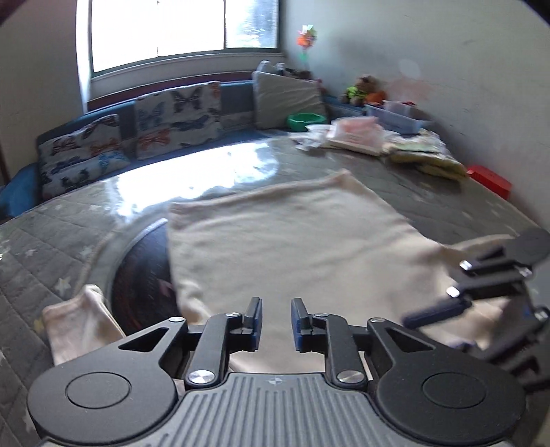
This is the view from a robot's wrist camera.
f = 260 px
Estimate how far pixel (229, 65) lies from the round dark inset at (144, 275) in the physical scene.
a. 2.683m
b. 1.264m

a.

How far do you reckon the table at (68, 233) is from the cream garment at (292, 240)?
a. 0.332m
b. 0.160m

a.

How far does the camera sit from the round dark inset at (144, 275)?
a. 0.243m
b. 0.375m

a.

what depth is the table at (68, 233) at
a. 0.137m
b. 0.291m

b.

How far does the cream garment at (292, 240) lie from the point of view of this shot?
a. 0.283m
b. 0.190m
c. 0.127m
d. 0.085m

a.

